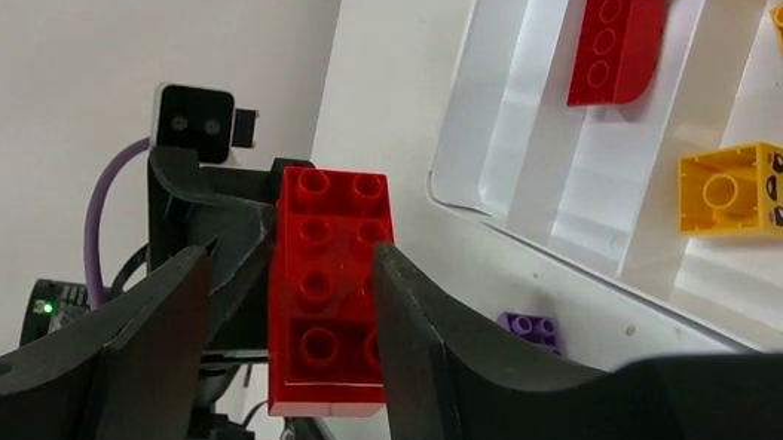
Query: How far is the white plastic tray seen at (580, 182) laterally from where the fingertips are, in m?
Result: 0.149 m to the right
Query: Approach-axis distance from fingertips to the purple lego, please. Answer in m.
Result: 0.056 m
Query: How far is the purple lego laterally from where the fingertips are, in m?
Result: 0.127 m to the right
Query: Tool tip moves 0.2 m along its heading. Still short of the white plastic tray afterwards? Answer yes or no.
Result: no
